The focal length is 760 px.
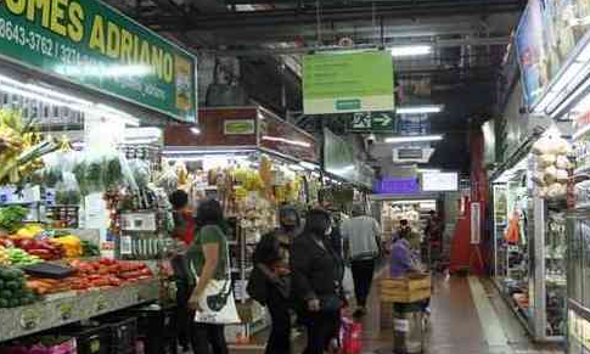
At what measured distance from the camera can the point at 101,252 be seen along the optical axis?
6922 mm

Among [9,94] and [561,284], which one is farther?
[561,284]

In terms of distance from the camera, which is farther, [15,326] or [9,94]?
[9,94]

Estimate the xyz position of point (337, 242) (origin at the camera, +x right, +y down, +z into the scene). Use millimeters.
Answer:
(695, 1072, 12294)

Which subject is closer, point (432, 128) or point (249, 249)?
point (249, 249)

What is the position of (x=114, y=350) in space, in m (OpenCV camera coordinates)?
(-1.31, 1.27, 5.49)

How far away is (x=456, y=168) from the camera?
30984 millimetres

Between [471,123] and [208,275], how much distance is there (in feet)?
61.9

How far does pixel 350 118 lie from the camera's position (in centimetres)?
1833

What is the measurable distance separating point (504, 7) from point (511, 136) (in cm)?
336

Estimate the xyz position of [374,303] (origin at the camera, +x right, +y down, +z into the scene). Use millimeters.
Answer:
(1460, 2335, 13850)

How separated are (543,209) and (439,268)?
14259mm

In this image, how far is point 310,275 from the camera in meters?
6.96

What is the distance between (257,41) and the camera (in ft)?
38.7

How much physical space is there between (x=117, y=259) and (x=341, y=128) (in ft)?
44.9

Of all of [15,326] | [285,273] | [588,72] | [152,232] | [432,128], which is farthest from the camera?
[432,128]

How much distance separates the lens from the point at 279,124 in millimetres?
11508

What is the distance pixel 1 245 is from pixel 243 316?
13.5ft

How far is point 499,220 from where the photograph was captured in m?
16.7

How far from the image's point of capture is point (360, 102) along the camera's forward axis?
1002cm

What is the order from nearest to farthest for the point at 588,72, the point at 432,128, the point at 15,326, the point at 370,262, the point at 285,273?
the point at 15,326 → the point at 588,72 → the point at 285,273 → the point at 370,262 → the point at 432,128

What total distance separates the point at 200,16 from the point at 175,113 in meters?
3.73

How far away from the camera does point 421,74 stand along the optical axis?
18.7 meters
